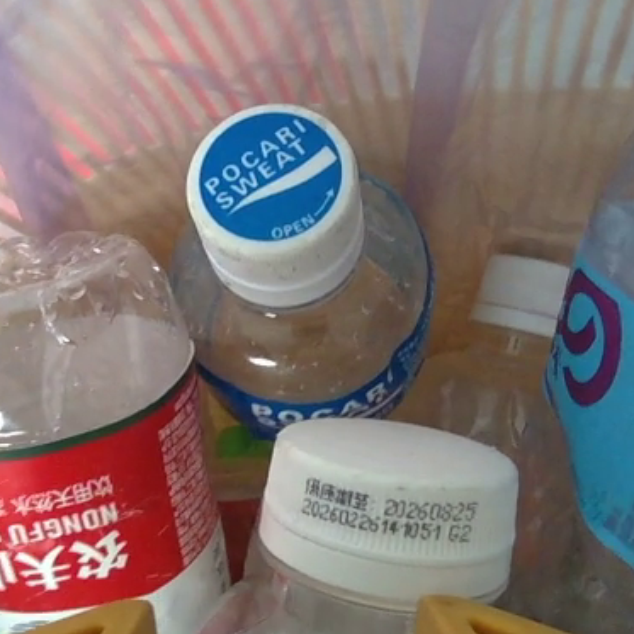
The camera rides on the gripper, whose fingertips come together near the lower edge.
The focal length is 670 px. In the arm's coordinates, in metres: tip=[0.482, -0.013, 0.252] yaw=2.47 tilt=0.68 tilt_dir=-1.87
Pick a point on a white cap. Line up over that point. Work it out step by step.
White cap: pixel (390, 509)
Where the gripper would land: (294, 626)
Offset right in the picture ≈ 0.016 m
Offset up in the picture ≈ 0.017 m
Picture right, in the arm's axes = (cos(yaw), sin(yaw)) = (cos(2.47), sin(2.47)) = (-0.783, 0.622)
Picture up, in the arm's axes = (-sin(yaw), cos(yaw)) = (-0.622, -0.783)
Move = offset right × picture right + offset up × picture up = 0.016 × (-0.783, 0.622) + 0.017 × (-0.622, -0.783) = (-0.023, -0.003) m
Goal = tip + move = (0.482, -0.013) + (-0.023, -0.003) = (0.459, -0.016) m
Length of the move = √((-0.023)² + (-0.003)²) = 0.023 m
Lined up to begin with (within 0.02 m)? 0.023 ≥ 0.02, so no
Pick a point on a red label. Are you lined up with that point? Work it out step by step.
Red label: pixel (58, 512)
Where the gripper would land: (294, 626)
Offset right in the picture ≈ -0.049 m
Offset up in the picture ≈ 0.016 m
Picture right, in the arm's axes = (cos(yaw), sin(yaw)) = (cos(2.47), sin(2.47)) = (-0.783, 0.622)
Picture up, in the arm's axes = (-sin(yaw), cos(yaw)) = (-0.622, -0.783)
Move = offset right × picture right + offset up × picture up = -0.049 × (-0.783, 0.622) + 0.016 × (-0.622, -0.783) = (0.028, -0.043) m
Goal = tip + move = (0.482, -0.013) + (0.028, -0.043) = (0.510, -0.056) m
Length of the move = √(0.028² + (-0.043)²) = 0.051 m
Lined up (within 0.02 m)? 0.051 ≥ 0.02, so no
